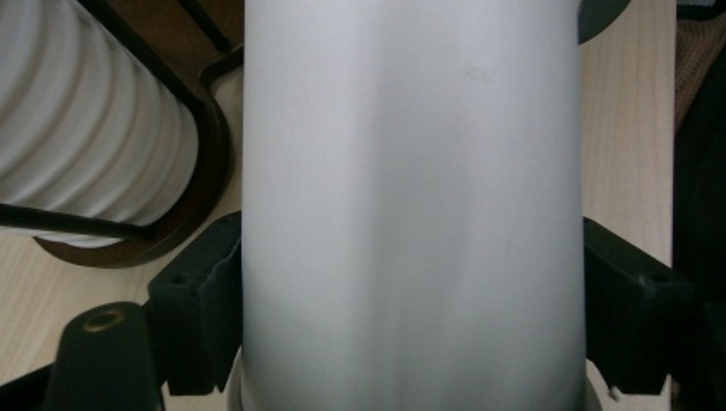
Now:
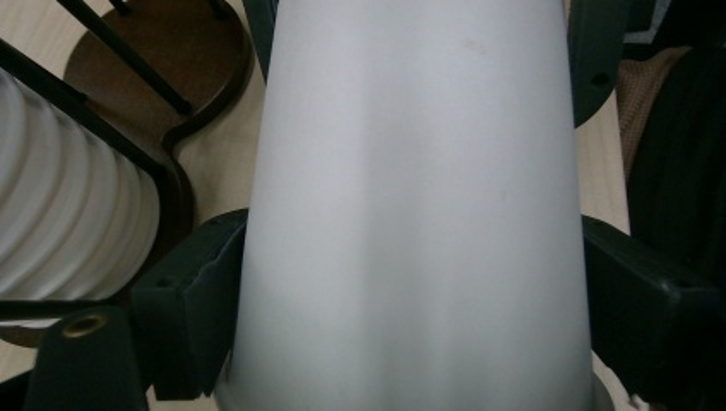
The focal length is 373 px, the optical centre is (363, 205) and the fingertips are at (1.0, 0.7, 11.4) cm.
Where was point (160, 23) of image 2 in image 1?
out of view
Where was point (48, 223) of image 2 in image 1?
[100, 143]
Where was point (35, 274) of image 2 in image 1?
[88, 191]
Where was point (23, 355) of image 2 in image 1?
[71, 272]
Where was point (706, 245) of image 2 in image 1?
out of view
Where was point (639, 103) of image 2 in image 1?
[695, 67]
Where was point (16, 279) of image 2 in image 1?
[72, 194]
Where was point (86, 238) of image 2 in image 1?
[133, 163]
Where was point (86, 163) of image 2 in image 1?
[133, 89]
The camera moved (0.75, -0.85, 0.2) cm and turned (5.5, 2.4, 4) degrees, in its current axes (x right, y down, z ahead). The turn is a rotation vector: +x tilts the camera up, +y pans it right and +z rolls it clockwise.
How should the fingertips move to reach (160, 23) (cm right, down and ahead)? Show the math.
In image 1: out of view, so can't triangulate
Depth by eye ~ 22.0 cm
Right of the camera ~ -12.1 cm
Down from the camera ~ -10.9 cm
From the fingertips = (right, down, depth) - fingertips = (-12.1, -10.9, 22.0) - (1.0, 0.7, 11.4) = (-13.1, -11.6, 10.6) cm
Is that point where the fingertips would close? no
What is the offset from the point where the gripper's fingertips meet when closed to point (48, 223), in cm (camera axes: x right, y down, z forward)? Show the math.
In image 1: (100, 143)
Lens distortion: small
Corrected for the turn = (100, 143) rotated by (-5.5, -2.4, -4) degrees = (76, 197)
Disparity in x = 76 - 48 = 28 px
Pixels from centre = 76 - 363 = -287 px
Depth = (focal length * move right - pixels from centre * move ahead) / disparity = (373 * 0.75 - (-287) * 0.2) / 28 = (279.75 - (-57.4)) / 28 = 337.15 / 28 = 12.0 cm
Right of the camera = (x - centre x) * depth / focal length = (48 - 363) * 12.0 / 373 = -10.1 cm
Down from the camera = (y - centre y) * depth / focal length = (223 - 205) * 12.0 / 373 = 0.6 cm
From the fingertips = (right, down, depth) - fingertips = (-10.1, 0.6, 12.0) - (1.0, 0.7, 11.4) = (-11.1, -0.1, 0.6) cm
Is that point where the fingertips would close? no
